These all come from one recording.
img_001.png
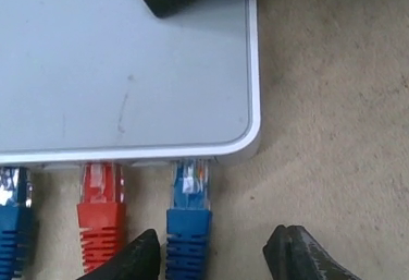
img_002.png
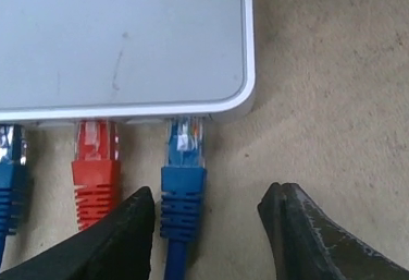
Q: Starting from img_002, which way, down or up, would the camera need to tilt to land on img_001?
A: Up.
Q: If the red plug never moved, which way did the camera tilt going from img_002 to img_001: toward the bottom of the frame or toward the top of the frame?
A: Toward the top of the frame.
